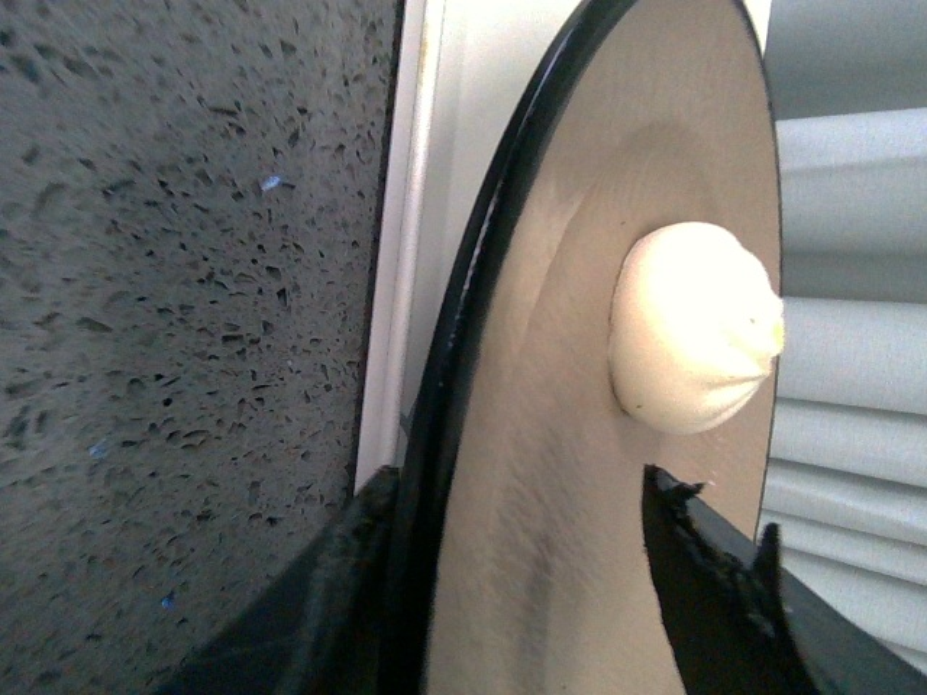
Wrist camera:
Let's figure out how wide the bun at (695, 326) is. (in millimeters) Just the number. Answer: 42
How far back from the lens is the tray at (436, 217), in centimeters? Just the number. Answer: 12.1
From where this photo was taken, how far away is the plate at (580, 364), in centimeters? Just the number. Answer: 13.7
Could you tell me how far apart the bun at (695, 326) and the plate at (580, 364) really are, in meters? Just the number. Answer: 0.029
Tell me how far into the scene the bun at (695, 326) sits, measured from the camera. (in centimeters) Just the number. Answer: 13.7
